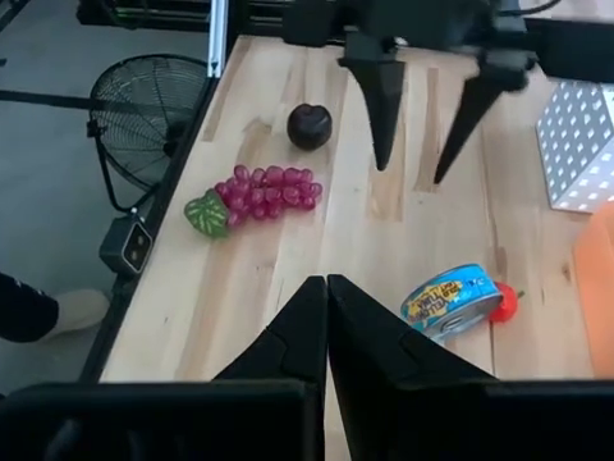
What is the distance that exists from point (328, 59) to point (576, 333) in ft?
1.597

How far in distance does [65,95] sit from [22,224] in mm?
719

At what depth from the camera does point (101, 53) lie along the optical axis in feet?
6.689

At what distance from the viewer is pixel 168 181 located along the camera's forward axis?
0.512 meters

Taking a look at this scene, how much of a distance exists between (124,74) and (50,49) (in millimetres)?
1340

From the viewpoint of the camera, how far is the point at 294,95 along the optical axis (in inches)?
23.39

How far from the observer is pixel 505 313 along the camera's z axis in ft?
1.282

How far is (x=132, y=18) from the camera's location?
0.683 m

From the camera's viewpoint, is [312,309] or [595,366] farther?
[595,366]

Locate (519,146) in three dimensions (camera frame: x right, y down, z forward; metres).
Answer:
(0.273, -0.108, 0.539)

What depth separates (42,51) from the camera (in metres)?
2.050

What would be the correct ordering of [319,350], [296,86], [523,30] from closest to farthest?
[319,350] → [523,30] → [296,86]

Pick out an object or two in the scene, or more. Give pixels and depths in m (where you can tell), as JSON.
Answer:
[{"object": "floor fan", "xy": [149, 100], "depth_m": 1.169}, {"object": "table", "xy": [266, 315]}]

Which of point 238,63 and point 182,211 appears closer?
point 182,211

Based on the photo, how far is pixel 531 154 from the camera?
53.3 cm

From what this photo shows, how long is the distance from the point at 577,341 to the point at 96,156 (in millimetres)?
1718

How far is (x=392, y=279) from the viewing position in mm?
440

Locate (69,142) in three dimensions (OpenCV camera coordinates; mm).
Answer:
(-993, -367, 1695)
